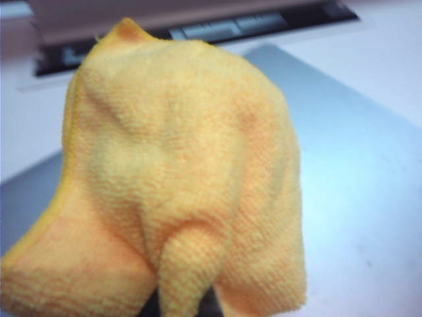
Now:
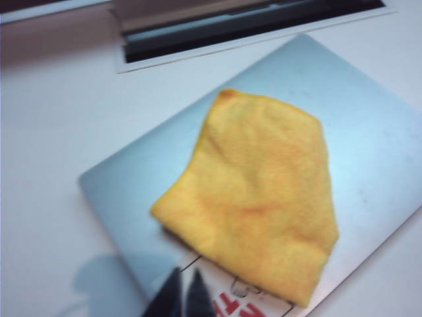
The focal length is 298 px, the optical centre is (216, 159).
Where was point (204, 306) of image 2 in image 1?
on the gripper
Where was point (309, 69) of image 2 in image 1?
[277, 82]
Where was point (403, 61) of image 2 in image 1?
[391, 74]
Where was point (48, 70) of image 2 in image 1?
out of view
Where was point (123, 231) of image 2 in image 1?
out of view
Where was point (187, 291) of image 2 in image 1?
out of view
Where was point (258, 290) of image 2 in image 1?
out of view
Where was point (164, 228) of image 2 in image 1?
out of view
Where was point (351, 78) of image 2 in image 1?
[331, 92]
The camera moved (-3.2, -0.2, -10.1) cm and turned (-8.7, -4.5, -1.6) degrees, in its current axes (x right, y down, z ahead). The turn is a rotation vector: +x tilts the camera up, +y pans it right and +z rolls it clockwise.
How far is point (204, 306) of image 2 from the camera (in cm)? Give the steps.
Same point in image 1: it moves with the camera, so can't triangulate
Depth by eye ≈ 7.9 cm
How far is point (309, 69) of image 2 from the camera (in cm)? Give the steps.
Same point in image 1: (277, 82)
Lens distortion: small
Corrected for the turn = (277, 82) rotated by (8.7, 4.5, 1.6) degrees = (309, 31)
Disparity in y = 31 - 69 = -38 px
Pixels from centre = 31 - 159 = -128 px
Depth = (focal length · move down - pixels from centre · move ahead) / disparity = (298 · (-0.2) - (-128) · (-10.1)) / (-38) = (-59.6 - 1292.8) / (-38) = -1352.4 / (-38) = 35.6 cm
